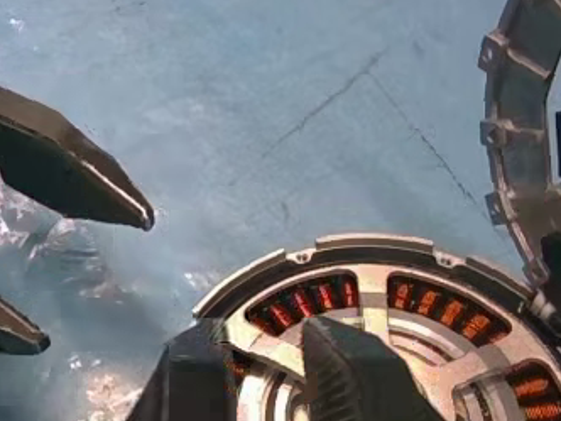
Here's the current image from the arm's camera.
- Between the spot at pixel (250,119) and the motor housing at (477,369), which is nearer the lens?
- The motor housing at (477,369).
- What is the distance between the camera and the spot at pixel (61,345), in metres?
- Approximately 0.188 metres.
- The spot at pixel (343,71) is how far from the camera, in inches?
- Maybe 10.7 inches.
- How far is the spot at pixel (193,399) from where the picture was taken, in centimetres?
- Its depth is about 7.4 centimetres.
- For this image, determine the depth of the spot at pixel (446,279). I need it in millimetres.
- About 168 millimetres.
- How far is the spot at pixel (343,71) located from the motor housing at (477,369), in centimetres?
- Estimated: 15.2 centimetres.
